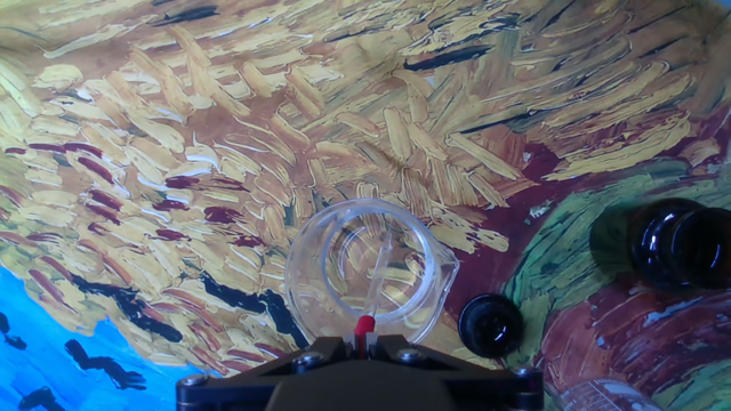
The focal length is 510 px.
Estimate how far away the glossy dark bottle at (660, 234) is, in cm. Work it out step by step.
Physical size: about 5.0 cm
Endpoints: (660, 200), (660, 288)
Size in pixels = 288 - 200 = 88 px
Distance = focal length * physical size / size in pixels = 510 * 5.0 / 88 = 29.0 cm
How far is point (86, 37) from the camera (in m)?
0.399
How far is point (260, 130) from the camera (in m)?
0.386
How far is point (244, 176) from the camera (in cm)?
38.6
